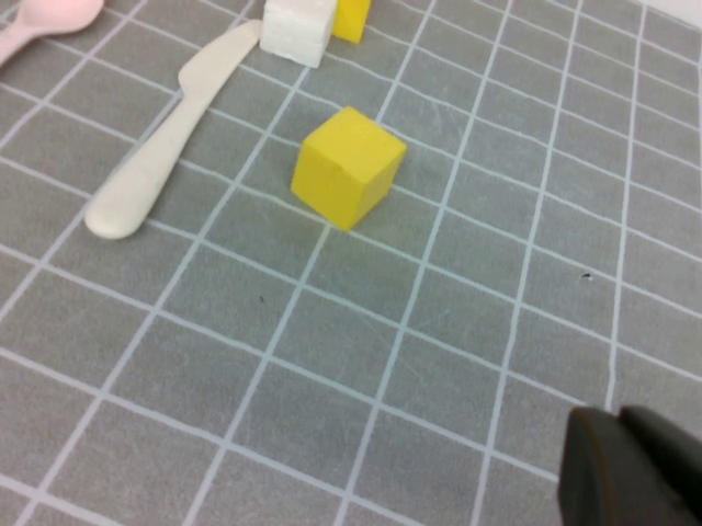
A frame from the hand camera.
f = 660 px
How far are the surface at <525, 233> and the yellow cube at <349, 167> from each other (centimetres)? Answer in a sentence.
Taking depth into account, the surface at <525, 233> and the yellow cube at <349, 167> are 10.8 centimetres apart.
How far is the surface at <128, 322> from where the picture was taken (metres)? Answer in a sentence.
Measured from the camera, the surface at <128, 322> is 0.262 metres away.
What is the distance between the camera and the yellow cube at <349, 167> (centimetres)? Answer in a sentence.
In camera coordinates, the yellow cube at <349, 167> has a depth of 29.0 centimetres.
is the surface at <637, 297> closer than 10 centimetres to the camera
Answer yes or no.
No.
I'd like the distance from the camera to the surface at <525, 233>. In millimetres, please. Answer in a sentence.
Seen from the camera, the surface at <525, 233> lies at a depth of 343 millimetres.
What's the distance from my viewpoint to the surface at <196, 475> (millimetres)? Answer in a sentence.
The distance from the camera to the surface at <196, 475> is 237 millimetres.
